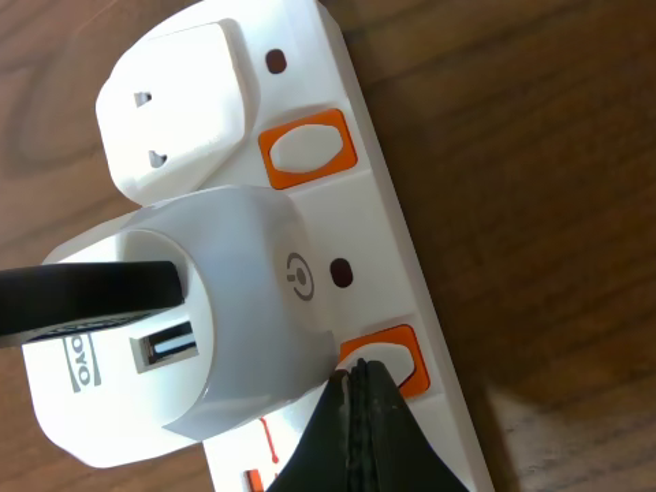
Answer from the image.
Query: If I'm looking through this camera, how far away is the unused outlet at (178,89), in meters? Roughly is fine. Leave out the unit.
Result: 0.12
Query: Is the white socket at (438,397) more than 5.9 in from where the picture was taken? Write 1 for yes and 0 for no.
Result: 0
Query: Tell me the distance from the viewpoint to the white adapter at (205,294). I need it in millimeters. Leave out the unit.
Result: 77
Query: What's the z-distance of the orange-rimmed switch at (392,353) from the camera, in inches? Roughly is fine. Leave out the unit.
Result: 4
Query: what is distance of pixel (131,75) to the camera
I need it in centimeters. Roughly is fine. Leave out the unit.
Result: 13
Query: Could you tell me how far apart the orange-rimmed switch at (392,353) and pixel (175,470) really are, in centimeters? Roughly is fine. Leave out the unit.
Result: 10
